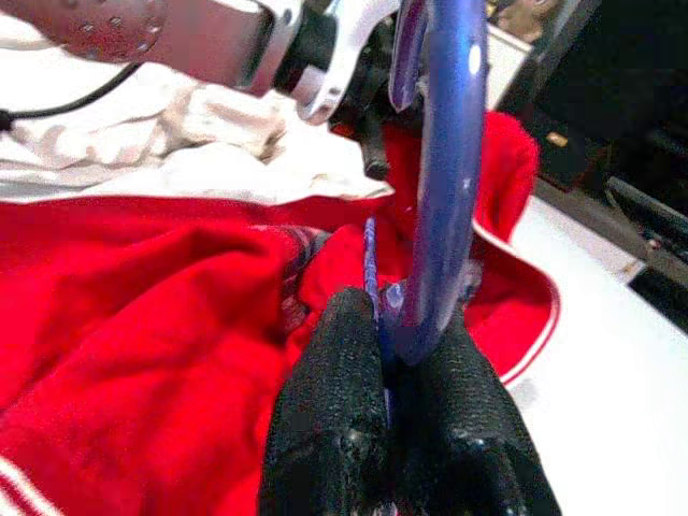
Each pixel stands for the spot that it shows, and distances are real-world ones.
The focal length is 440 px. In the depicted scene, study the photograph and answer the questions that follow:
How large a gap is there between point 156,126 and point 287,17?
7.47 inches

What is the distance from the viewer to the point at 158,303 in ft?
0.64

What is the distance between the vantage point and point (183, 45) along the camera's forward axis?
0.20 meters

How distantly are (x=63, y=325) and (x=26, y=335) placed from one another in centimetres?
1.3

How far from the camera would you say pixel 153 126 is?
34.7cm

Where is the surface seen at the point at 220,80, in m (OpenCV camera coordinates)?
(-0.062, -0.087, 0.220)

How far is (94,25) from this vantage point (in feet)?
0.58

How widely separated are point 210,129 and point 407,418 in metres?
0.35

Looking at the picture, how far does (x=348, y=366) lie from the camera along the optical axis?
0.06 metres

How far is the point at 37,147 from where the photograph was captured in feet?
0.96

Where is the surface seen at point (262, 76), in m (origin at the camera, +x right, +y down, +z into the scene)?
(-0.041, -0.090, 0.222)

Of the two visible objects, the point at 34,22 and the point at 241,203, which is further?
the point at 241,203

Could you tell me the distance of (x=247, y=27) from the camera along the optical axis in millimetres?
206

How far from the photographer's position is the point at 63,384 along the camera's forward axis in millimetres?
153

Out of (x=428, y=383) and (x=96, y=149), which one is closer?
(x=428, y=383)

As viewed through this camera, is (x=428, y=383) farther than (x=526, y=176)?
No

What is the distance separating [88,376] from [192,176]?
0.19 m

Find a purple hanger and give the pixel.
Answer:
(447, 162)
